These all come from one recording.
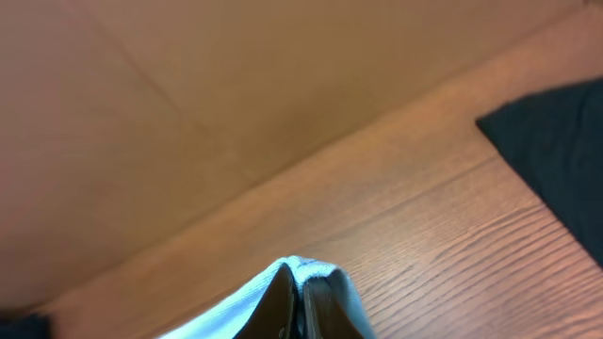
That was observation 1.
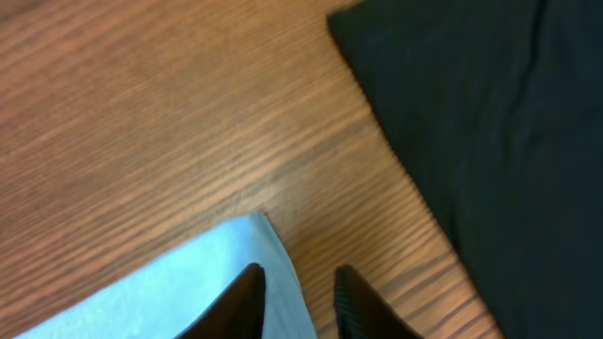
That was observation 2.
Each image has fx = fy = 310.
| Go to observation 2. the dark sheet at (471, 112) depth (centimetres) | 18 |
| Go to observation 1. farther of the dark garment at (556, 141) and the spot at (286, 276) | dark garment at (556, 141) |
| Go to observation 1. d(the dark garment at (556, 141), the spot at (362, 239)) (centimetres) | 30 |
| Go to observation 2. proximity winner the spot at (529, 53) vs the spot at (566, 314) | spot at (566, 314) |
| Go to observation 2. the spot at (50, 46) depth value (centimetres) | 18 |
